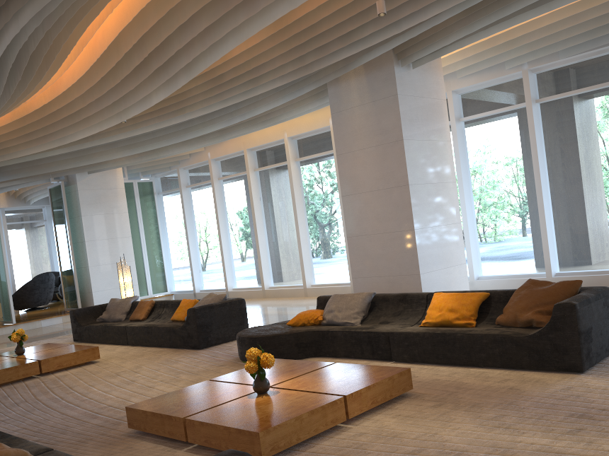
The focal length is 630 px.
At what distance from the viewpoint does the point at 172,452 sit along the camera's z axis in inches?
170

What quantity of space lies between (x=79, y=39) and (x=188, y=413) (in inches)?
216

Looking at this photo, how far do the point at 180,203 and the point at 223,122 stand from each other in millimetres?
5911

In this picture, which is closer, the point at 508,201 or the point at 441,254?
the point at 441,254

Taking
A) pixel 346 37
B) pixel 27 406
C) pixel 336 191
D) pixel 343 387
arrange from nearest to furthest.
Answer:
pixel 343 387, pixel 27 406, pixel 346 37, pixel 336 191

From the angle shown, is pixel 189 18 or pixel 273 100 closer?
pixel 189 18

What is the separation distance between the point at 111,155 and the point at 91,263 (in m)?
3.17

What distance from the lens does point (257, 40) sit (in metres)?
8.22

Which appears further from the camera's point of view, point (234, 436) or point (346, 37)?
point (346, 37)

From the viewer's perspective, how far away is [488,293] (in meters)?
6.16

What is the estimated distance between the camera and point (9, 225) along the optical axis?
71.1 feet

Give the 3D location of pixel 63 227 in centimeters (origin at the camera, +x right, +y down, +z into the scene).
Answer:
(-594, -1, 1569)

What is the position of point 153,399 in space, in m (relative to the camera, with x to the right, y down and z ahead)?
(-1.21, 1.38, 5.02)

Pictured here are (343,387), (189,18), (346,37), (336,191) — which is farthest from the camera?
(336,191)

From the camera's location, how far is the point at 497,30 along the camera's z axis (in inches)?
298

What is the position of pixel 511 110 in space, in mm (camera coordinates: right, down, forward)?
(3406, -1931, 10297)

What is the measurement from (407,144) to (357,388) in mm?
4901

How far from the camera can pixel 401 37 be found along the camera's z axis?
7530 millimetres

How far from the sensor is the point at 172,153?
1422 centimetres

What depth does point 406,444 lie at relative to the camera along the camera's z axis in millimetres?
3839

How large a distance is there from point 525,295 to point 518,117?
5.37m

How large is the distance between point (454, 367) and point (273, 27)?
4728 millimetres

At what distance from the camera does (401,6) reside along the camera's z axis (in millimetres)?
6859
